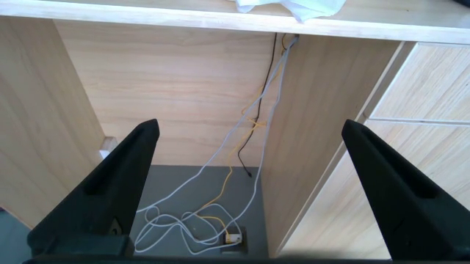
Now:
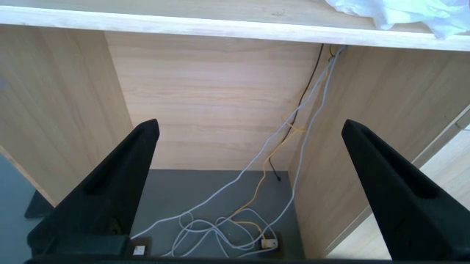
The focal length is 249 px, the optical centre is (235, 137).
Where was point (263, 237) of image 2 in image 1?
[226, 232]
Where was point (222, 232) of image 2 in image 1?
[187, 227]
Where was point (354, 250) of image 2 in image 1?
[308, 244]
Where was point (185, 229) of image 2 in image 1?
[150, 224]
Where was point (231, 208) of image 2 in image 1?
[199, 203]
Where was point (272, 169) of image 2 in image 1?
[241, 164]
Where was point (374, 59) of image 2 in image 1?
[314, 52]
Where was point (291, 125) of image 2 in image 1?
[253, 120]
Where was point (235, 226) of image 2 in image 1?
[200, 221]
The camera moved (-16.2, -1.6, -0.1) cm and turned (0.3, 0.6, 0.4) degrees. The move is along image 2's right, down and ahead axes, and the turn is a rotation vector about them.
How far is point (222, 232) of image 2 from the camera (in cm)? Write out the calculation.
Same point in image 1: (187, 227)
Lens distortion: small
Corrected for the turn = (187, 227) rotated by (-0.3, -0.6, -0.4) degrees = (185, 229)
Shift in x = 185 - 222 = -37 px
Pixels from centre = 185 - 235 = -50 px
Depth = (focal length · move right - pixels from centre · move ahead) / shift = (249 · (-16.2) - (-50) · (-0.1)) / (-37) = (-4033.8 - 5) / (-37) = -4038.8 / (-37) = 109.2 cm
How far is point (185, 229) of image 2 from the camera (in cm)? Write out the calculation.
Same point in image 1: (150, 224)
Lens distortion: small
Corrected for the turn = (150, 224) rotated by (-0.3, -0.6, -0.4) degrees = (148, 226)
Shift in x = 148 - 185 = -37 px
Pixels from centre = 148 - 235 = -87 px
Depth = (focal length · move right - pixels from centre · move ahead) / shift = (249 · (-16.2) - (-87) · (-0.1)) / (-37) = (-4033.8 - 8.7) / (-37) = -4042.5 / (-37) = 109.3 cm
